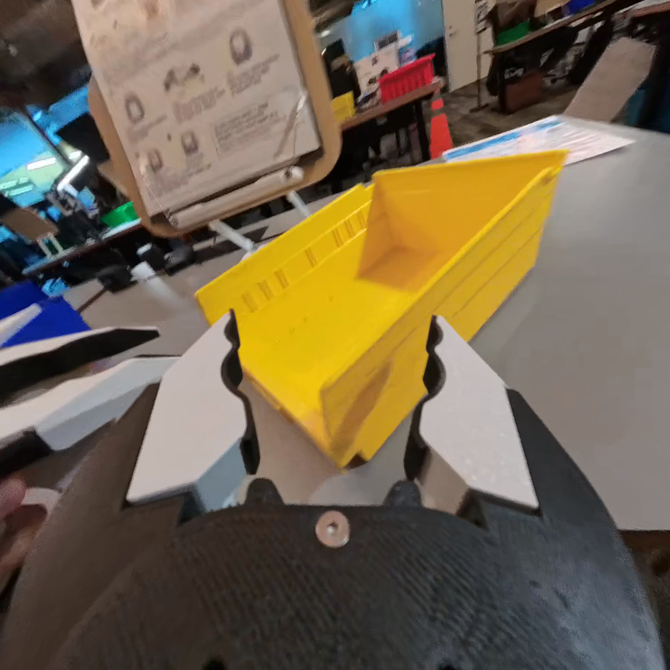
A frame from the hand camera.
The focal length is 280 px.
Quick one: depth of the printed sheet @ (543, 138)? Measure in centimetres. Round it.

53cm.

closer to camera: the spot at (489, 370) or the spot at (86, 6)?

The spot at (489, 370).

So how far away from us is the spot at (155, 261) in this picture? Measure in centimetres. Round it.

78cm.

